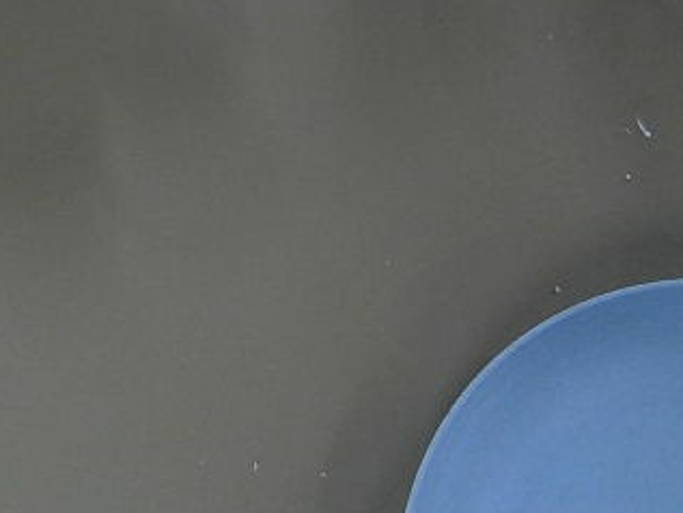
distance from camera to the point at column 408, row 270?
40.5 centimetres
I want to know how far the point at column 412, row 447 is from the camera.
40.3 centimetres
how far is the point at column 408, row 270 from the point at column 147, row 104 in real life
12.6 centimetres
Does the point at column 369, row 175 lie beyond 60 centimetres of the camera?
no
What is the direct line distance between the point at column 279, row 466 and the point at column 541, row 498?
10.0 centimetres
Kindly provide the distance between the point at column 369, row 175 and the point at column 128, row 70.
10.9 centimetres
